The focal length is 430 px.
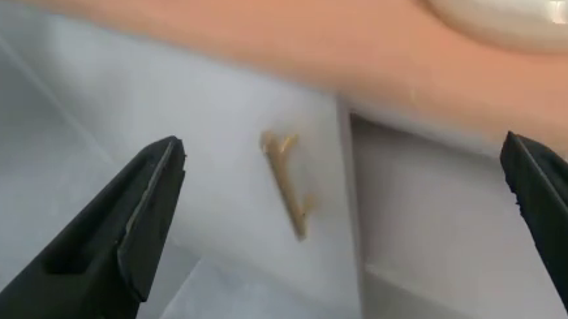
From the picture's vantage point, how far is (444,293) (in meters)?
0.490

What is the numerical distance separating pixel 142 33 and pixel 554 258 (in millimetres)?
300

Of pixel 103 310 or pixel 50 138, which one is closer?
pixel 103 310

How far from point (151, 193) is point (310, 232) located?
42.1 cm

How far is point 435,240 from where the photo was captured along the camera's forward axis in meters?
0.517

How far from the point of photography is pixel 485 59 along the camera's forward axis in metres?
0.211

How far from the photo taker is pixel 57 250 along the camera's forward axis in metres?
0.081

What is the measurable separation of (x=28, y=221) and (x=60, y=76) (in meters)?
0.254

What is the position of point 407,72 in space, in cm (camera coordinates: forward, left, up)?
(22.0, -6.5, 4.6)

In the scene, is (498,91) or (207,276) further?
(207,276)

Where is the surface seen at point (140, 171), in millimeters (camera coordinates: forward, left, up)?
(104, 34, -3)

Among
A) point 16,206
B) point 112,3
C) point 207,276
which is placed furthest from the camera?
point 207,276

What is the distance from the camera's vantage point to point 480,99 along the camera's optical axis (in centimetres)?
20.0

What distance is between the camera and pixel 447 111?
8.23 inches

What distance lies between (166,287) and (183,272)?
0.154 feet

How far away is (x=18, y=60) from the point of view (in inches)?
21.19

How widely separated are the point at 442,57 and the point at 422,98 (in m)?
0.026

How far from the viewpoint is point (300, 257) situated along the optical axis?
0.610m

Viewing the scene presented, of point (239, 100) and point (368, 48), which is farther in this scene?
point (239, 100)

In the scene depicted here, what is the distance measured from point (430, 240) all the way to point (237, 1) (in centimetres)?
37.8

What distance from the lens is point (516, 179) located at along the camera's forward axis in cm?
11.2

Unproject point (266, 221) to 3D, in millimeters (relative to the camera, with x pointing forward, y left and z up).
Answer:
(566, 22, -83)

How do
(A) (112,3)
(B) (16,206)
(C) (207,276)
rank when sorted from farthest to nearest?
(C) (207,276)
(B) (16,206)
(A) (112,3)
